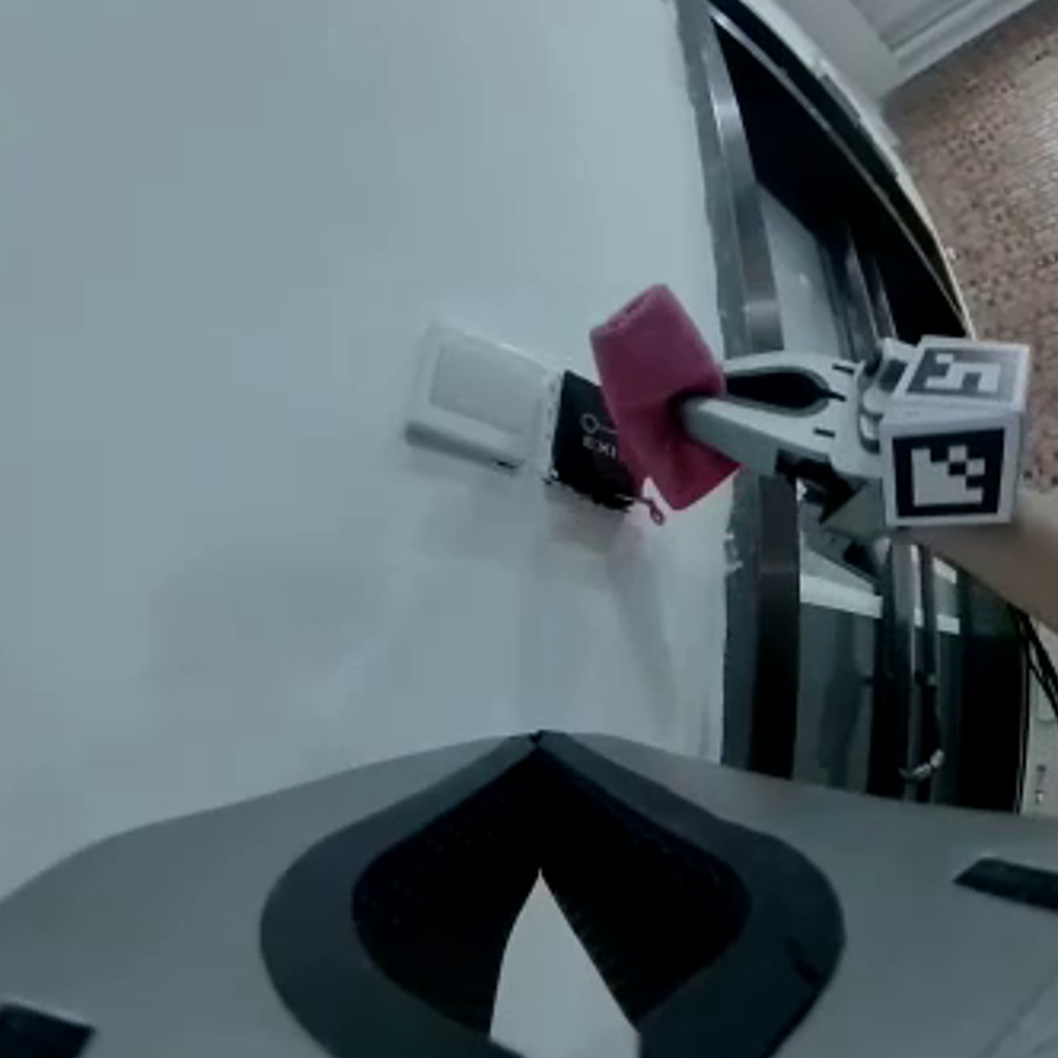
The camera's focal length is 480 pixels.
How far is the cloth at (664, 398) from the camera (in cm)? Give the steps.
True size ≈ 7.0 cm
Endpoints: (609, 417), (721, 379)
Size in pixels = √((721 - 609)² + (417 - 379)²) = 118 px
Distance = focal length · true size / size in pixels = 480 · 7.0 / 118 = 28.5 cm
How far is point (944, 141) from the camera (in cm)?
261.2
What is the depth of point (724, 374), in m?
0.285
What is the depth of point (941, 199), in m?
2.574
